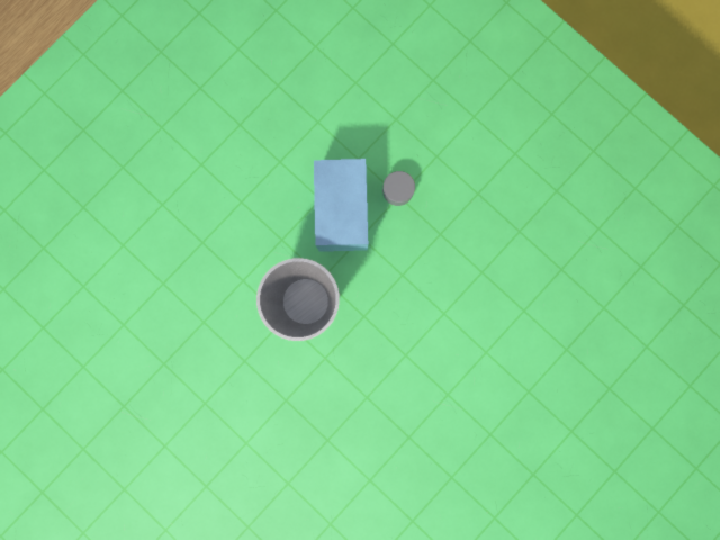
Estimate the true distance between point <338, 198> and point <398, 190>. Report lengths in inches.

3 inches

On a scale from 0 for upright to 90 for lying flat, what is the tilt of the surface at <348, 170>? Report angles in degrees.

90°

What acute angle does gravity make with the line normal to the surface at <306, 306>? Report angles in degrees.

0°

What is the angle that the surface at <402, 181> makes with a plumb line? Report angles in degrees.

90°

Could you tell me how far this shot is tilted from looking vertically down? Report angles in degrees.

4°

